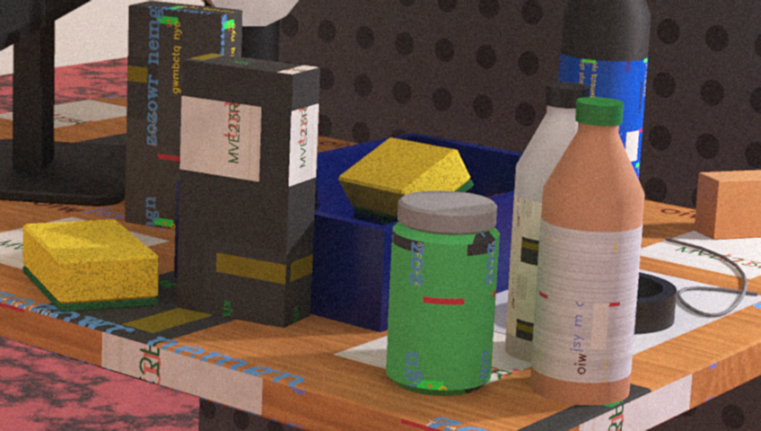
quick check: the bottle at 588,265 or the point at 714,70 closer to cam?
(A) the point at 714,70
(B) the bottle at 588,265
(B)

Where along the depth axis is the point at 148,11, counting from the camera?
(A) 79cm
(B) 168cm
(B)

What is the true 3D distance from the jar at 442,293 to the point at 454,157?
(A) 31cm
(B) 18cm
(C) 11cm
(A)

